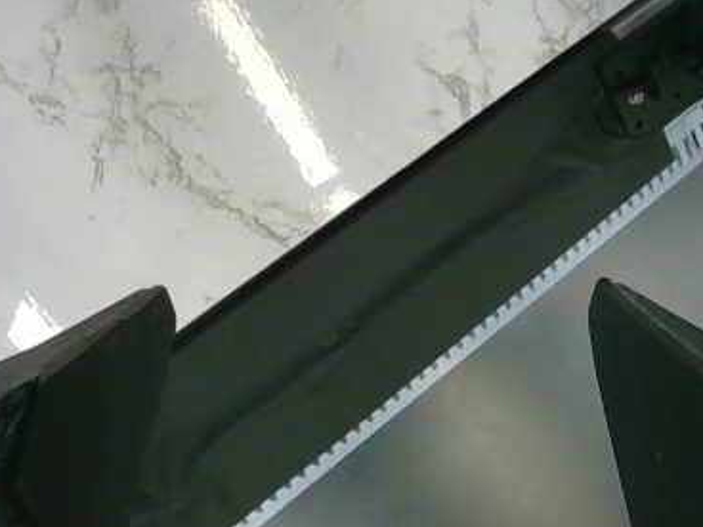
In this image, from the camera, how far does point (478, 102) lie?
46.9 centimetres

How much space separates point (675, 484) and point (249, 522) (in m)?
0.40

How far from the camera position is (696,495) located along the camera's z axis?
0.10 meters

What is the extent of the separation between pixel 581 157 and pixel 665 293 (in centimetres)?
14.2

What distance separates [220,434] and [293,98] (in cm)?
20.1

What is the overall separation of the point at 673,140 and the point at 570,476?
0.863ft

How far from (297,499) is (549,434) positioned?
193mm

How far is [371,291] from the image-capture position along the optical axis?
467mm

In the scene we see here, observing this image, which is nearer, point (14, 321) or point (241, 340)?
point (14, 321)

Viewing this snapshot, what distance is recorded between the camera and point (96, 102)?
386 mm

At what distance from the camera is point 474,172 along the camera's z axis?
1.562ft

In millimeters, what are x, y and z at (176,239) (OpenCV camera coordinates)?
(-96, -14, 419)

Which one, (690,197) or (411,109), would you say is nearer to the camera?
(411,109)

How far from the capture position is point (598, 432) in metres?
0.57

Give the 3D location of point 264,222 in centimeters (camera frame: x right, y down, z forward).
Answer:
(-5.0, -2.4, 43.6)

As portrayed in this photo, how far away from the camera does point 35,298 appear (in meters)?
0.40

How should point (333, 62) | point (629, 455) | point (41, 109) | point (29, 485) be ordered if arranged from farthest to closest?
point (333, 62) → point (41, 109) → point (629, 455) → point (29, 485)

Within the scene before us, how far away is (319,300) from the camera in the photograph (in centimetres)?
45.6

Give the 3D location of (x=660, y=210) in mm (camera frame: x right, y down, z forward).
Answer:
(229, -39, 544)

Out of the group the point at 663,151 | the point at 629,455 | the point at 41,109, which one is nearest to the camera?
the point at 629,455

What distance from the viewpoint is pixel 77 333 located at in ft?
0.39

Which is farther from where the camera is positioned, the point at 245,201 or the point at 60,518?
the point at 245,201

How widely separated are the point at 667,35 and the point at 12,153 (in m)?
0.42
